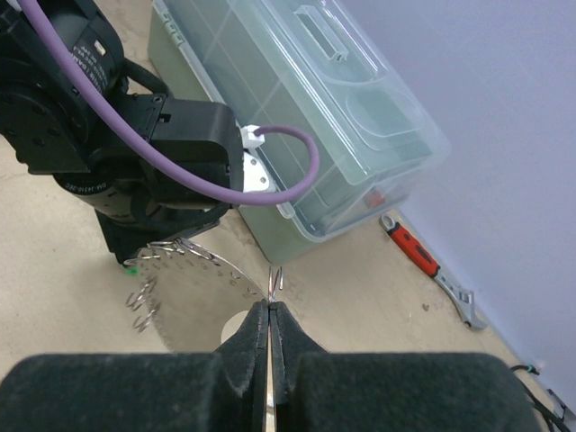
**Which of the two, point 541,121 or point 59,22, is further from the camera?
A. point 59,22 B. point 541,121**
B

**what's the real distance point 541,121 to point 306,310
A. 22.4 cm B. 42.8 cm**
B

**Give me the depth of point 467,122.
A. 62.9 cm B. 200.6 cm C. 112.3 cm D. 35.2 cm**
A

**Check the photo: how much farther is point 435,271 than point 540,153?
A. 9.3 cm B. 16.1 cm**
A

